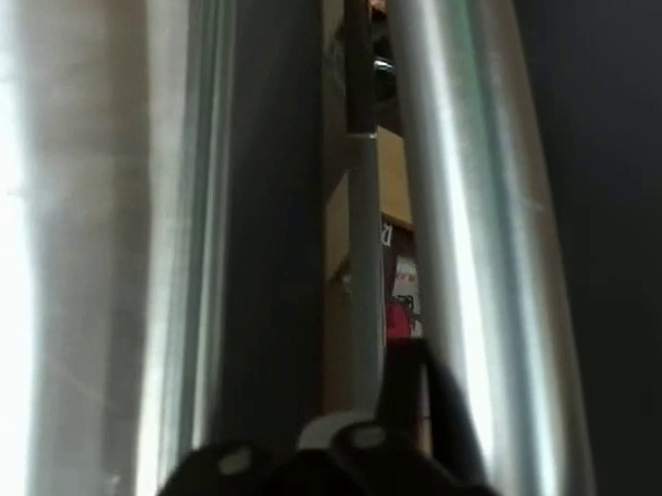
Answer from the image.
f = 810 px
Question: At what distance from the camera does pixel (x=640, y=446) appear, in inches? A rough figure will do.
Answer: 30 inches

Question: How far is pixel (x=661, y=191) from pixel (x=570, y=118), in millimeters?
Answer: 166 millimeters

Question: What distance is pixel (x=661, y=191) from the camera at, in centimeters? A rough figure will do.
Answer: 84 centimeters

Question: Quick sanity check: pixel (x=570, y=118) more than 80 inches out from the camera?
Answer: Nope

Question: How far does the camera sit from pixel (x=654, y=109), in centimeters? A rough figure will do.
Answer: 88 centimeters

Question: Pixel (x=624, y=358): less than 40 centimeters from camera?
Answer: Nope

